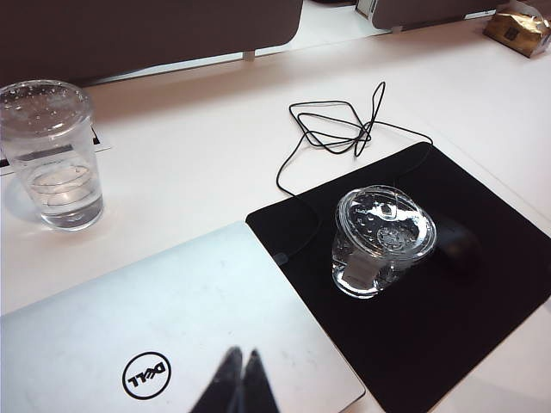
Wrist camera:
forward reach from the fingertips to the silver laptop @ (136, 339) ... 19cm
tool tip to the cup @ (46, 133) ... 34cm
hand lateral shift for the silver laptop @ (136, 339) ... Left by 13cm
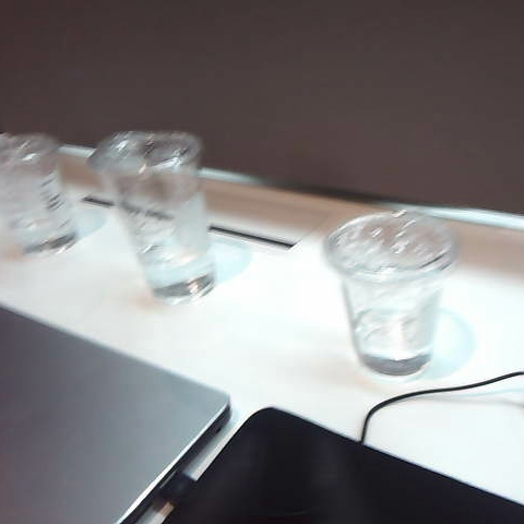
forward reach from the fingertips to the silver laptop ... 16cm
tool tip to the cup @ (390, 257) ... 24cm
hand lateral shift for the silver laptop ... Left by 16cm
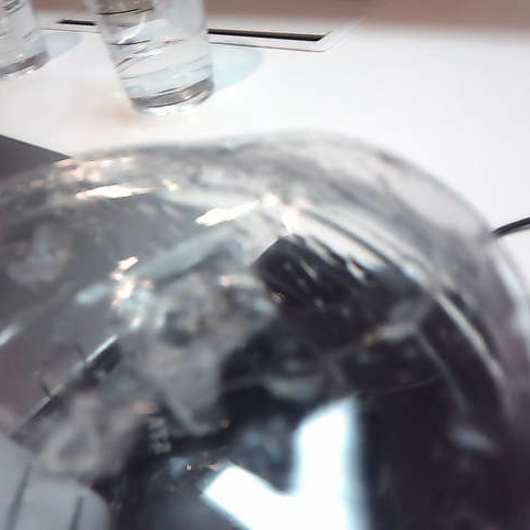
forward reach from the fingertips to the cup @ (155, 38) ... 28cm
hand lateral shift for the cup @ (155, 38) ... Left by 4cm
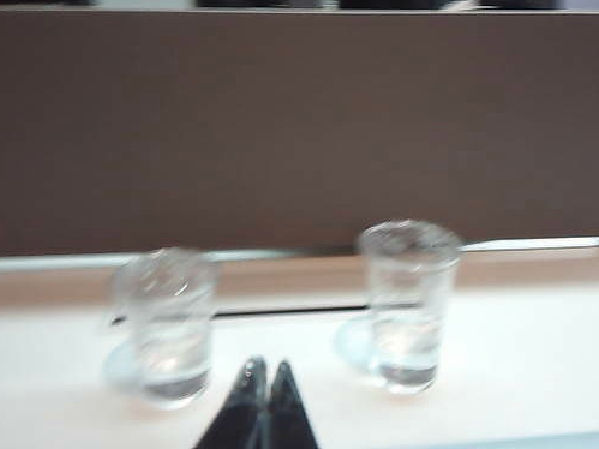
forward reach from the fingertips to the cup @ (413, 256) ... 32cm
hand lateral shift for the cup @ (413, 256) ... Right by 9cm
